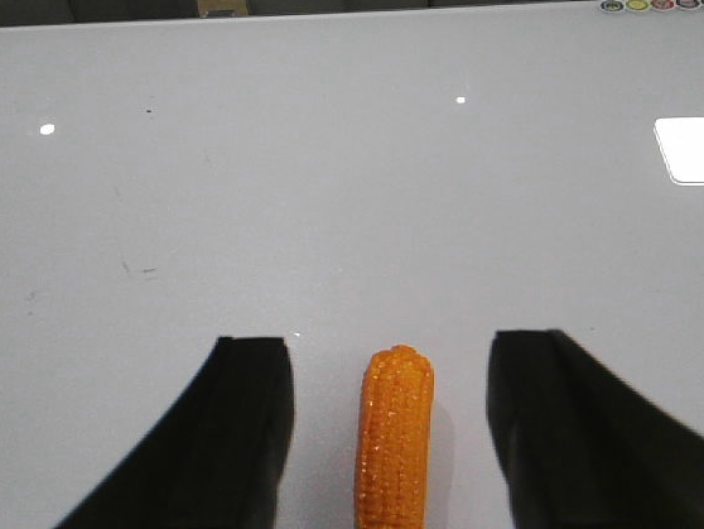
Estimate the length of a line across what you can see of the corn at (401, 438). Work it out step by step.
Actual size ≈ 4.1 cm
Edge pixels: (358, 435), (428, 440)
Apparent size = √((428 - 358)² + (440 - 435)²) = 70 px
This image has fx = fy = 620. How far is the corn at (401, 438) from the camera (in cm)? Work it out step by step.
Depth = focal length · actual size / apparent size = 620 · 4.1 / 70 = 36.3 cm
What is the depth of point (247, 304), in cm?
47.9
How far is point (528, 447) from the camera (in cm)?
9.0
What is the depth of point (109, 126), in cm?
64.4
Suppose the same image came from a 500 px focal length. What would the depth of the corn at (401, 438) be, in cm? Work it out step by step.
Depth = focal length · actual size / apparent size = 500 · 4.1 / 70 = 29.3 cm
